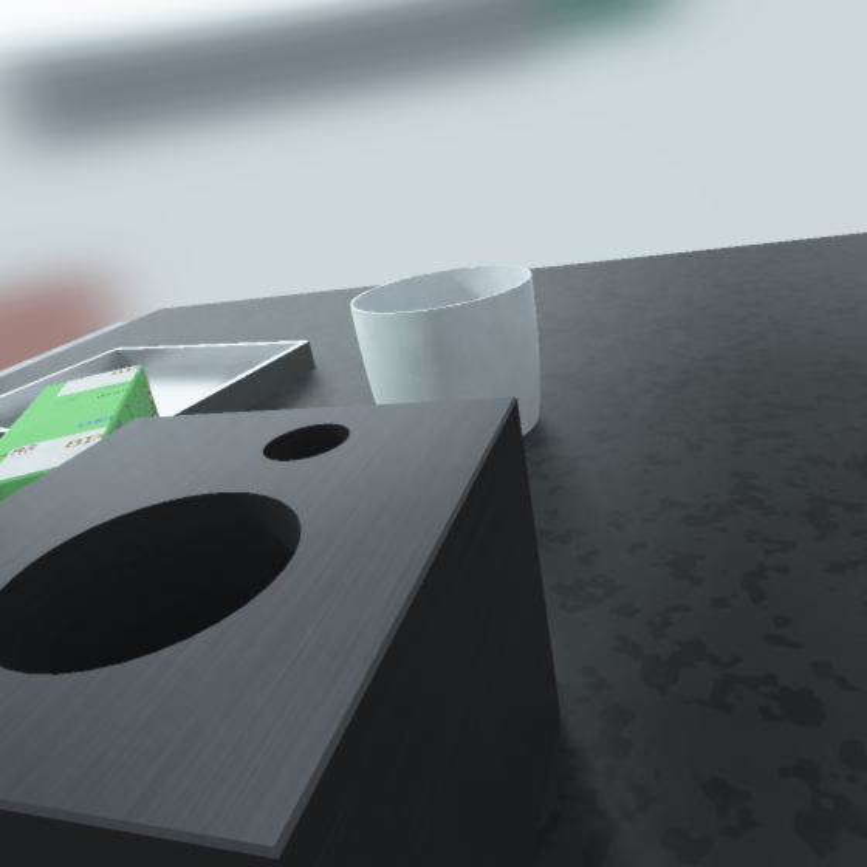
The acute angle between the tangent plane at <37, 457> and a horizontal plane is 0 degrees.
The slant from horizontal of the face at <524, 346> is 88 degrees.
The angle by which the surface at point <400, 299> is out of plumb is 1 degree.
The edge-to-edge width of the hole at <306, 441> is 15 mm.
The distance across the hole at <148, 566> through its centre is 39 mm.
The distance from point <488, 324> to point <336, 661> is 204 mm.
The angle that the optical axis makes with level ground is 22 degrees.
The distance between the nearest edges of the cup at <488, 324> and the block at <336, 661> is 122 mm.
